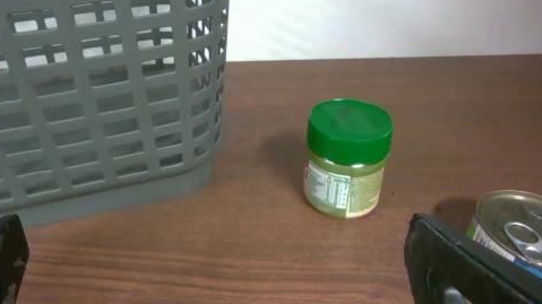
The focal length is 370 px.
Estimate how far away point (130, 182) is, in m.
0.320
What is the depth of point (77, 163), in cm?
29.0
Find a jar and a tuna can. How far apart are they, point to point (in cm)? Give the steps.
Jar: pixel (349, 124), depth: about 29.4 cm
Tuna can: pixel (527, 226), depth: about 26.0 cm
Gap in the image plane: about 13.6 cm
Depth gap = 29.4 - 26.0 = 3.4 cm
Distance = sqrt(gap in the image plane^2 + depth gap^2) = sqrt(13.6^2 + 3.4^2) = 14.0 cm
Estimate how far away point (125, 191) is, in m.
0.327
